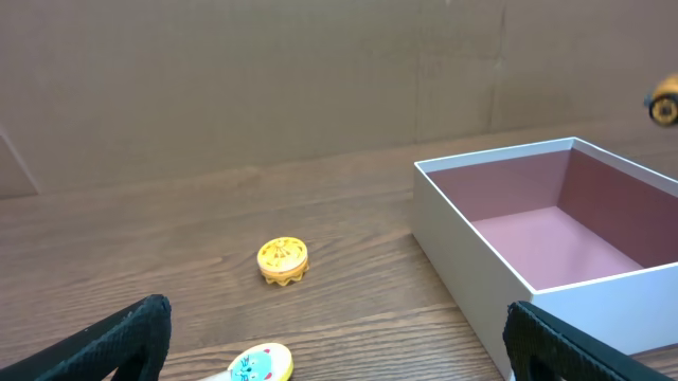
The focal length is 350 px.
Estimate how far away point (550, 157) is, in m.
0.381
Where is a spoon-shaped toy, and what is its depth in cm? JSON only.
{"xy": [260, 364], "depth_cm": 25.2}
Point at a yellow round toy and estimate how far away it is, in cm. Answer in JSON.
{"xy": [282, 259], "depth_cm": 34.2}
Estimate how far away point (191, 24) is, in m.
0.482
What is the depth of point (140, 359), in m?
0.082
